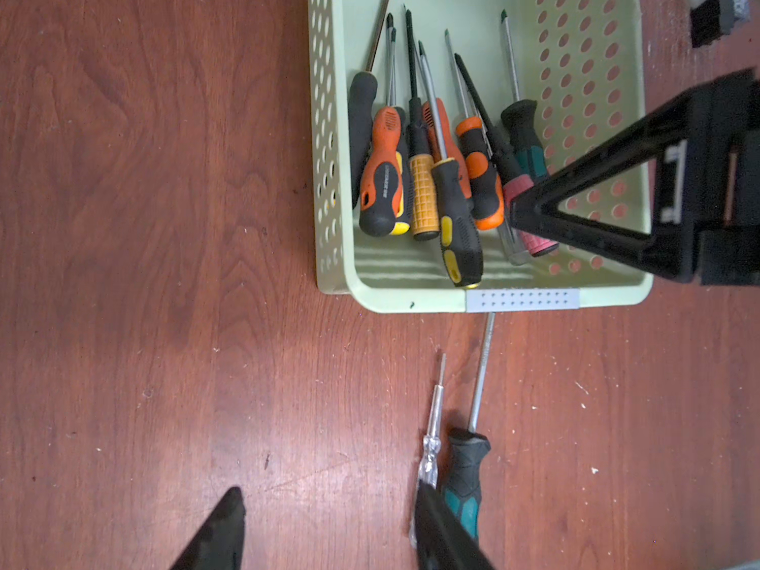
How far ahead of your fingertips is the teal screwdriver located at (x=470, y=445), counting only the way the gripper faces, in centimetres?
11.1 centimetres

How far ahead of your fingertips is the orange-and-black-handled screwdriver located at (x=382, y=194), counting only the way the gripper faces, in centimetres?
14.4 centimetres

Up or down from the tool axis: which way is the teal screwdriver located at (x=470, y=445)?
down

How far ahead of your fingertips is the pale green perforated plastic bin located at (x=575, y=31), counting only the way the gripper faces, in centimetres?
25.1 centimetres

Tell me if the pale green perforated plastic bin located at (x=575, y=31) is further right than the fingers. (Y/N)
Y

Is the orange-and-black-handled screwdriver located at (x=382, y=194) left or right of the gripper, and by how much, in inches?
right 1.2 inches

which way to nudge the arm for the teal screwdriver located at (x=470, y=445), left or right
right

